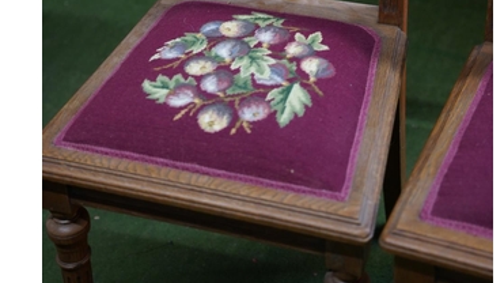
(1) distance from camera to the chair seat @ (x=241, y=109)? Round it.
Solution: 177cm.
